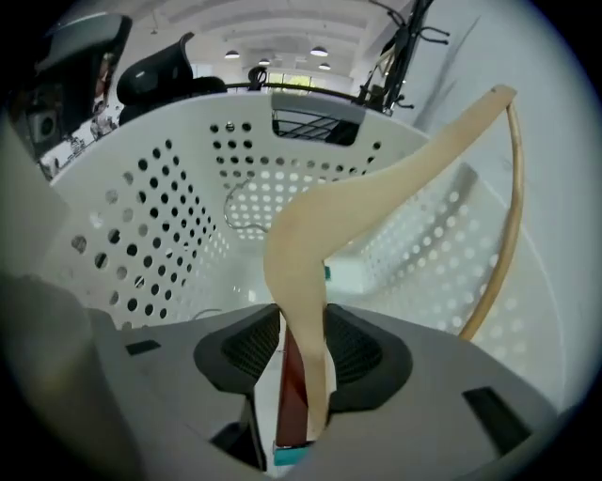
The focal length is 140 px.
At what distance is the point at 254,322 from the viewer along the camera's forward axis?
0.247 feet

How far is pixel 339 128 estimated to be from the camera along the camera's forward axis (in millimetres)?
505

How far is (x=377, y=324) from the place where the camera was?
0.07 metres

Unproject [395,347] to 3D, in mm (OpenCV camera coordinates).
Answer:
(44, 53, 49)

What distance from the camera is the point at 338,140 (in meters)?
0.53

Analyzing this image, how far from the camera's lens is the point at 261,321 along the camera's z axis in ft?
0.27

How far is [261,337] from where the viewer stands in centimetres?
8.1

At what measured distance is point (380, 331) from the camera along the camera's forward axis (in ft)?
0.21

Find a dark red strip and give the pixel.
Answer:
[289,395]

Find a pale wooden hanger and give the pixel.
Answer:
[376,193]

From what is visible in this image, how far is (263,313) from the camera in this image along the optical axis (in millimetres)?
89

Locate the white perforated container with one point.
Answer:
(150,226)
